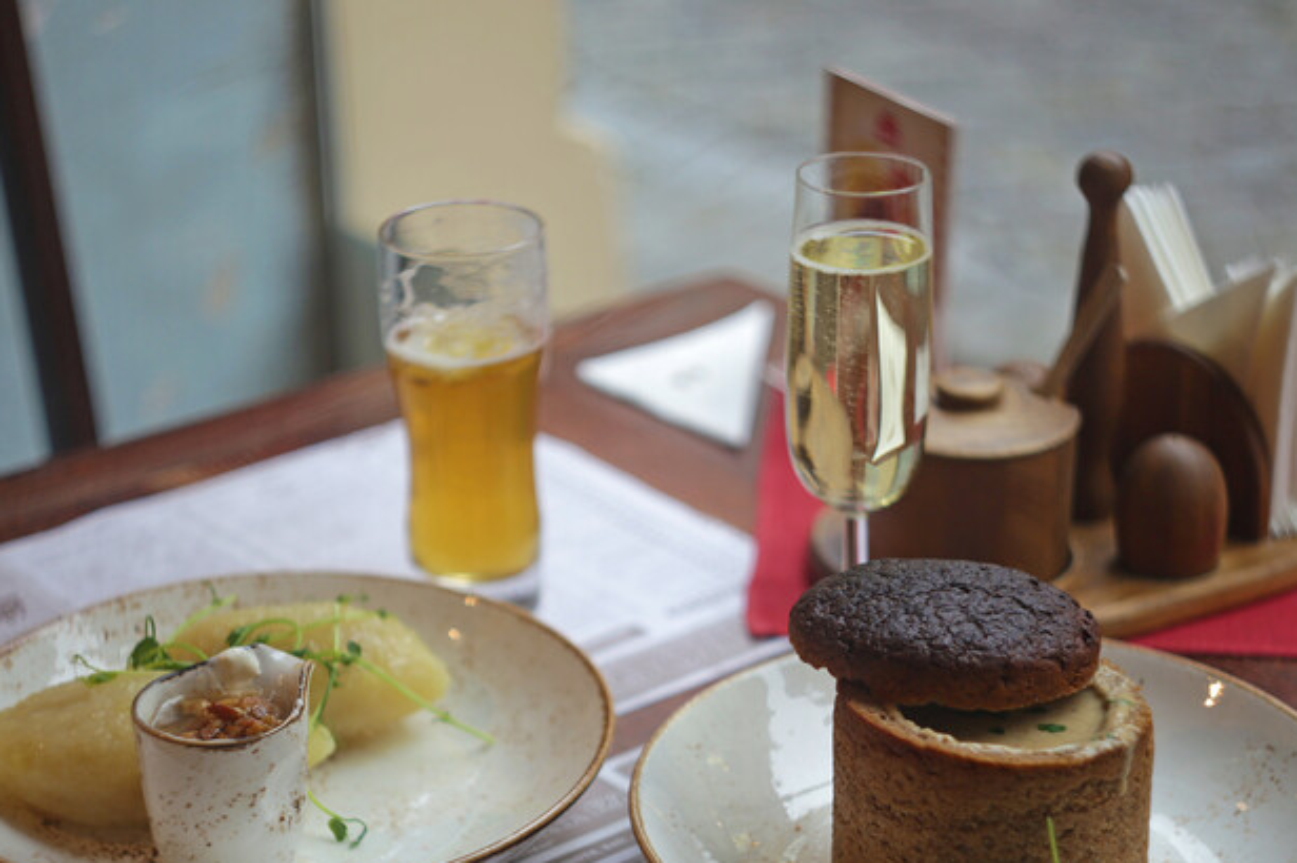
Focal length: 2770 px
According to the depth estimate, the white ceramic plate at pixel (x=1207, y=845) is 101.6 centimeters from the camera.
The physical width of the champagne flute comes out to 5.5 centimeters.
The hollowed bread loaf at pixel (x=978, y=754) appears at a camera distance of 93.0 centimeters.
